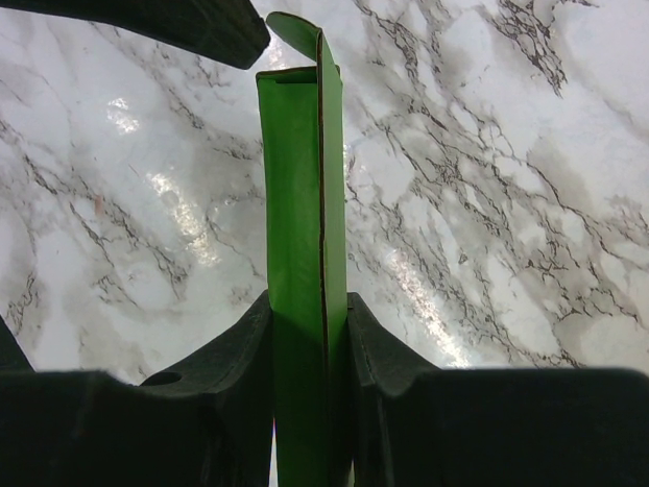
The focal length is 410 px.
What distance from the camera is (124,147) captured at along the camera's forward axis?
10.07 inches

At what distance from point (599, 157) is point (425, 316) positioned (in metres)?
0.147

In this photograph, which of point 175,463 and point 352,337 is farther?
point 352,337

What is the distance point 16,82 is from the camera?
10.05 inches

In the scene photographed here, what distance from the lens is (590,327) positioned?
25.6 cm

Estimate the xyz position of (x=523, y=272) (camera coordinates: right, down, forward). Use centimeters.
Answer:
(12.5, 1.8, 25.5)

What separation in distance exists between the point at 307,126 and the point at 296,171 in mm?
13

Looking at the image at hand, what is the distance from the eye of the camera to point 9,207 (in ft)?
0.848

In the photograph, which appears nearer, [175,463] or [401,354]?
[175,463]

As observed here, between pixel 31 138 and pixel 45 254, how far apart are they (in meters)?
0.074

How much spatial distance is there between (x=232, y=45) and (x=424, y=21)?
0.210m

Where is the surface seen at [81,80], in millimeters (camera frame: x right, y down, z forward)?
(-151, -101, 255)

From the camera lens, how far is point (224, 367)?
0.269 feet

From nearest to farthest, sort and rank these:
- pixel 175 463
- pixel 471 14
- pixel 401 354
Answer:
1. pixel 175 463
2. pixel 401 354
3. pixel 471 14

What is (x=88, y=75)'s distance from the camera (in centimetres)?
25.4

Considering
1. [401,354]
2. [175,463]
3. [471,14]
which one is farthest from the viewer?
[471,14]

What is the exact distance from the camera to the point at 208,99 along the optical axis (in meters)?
0.254

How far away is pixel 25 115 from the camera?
25.6 centimetres

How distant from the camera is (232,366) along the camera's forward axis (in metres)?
0.083

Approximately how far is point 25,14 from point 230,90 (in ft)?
0.440

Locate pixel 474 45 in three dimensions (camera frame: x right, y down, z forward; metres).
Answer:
(0.092, -0.122, 0.250)

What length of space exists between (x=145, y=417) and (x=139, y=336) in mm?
240
